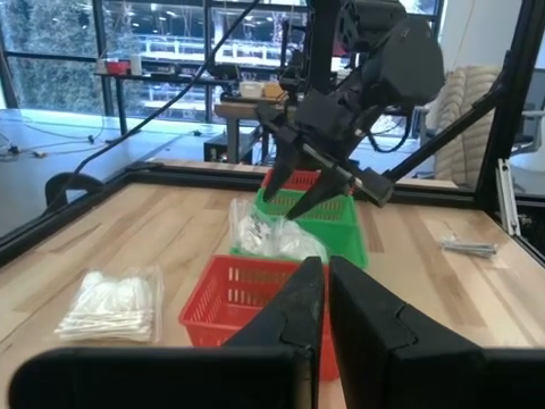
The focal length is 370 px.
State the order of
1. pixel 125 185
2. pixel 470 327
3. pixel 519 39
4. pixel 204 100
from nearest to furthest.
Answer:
1. pixel 470 327
2. pixel 519 39
3. pixel 125 185
4. pixel 204 100

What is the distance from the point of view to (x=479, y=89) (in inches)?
107.08

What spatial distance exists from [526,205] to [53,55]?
16.141 ft

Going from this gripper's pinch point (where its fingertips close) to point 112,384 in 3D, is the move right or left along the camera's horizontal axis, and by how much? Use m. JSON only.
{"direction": "left", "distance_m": 0.032}

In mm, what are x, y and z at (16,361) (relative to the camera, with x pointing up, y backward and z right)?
(-138, -333, -224)

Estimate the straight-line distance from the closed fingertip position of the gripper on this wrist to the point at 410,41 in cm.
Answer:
30.0

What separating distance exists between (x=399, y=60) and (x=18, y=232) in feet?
1.725

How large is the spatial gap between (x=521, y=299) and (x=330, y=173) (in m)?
0.295

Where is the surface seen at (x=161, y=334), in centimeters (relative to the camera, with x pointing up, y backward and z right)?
(-12.8, -36.6, -10.8)

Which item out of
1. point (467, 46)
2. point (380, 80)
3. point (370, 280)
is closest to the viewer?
point (370, 280)

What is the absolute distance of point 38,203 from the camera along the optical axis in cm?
270.7

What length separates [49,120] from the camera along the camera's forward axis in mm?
4569

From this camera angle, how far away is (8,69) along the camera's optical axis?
14.394ft

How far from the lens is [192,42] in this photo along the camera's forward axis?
3.981 meters

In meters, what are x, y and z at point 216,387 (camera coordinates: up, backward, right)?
(-0.017, -0.035, -0.005)

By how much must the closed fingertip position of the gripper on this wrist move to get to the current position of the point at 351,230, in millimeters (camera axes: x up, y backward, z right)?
(-14, -377, 89)

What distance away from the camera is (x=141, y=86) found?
14.168ft

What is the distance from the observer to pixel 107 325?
0.349 meters

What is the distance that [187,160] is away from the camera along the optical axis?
3.106 ft

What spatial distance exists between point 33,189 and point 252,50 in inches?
94.50

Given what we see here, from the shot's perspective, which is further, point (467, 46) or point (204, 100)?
point (204, 100)

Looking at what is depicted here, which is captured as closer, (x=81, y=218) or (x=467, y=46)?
(x=81, y=218)

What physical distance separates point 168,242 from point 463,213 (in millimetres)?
550

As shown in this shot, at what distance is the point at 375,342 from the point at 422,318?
1.1 cm

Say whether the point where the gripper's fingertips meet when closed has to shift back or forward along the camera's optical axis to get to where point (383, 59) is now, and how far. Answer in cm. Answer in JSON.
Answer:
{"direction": "forward", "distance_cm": 22.1}

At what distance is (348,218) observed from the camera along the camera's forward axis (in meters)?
0.556

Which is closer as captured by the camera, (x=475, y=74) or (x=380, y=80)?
(x=380, y=80)
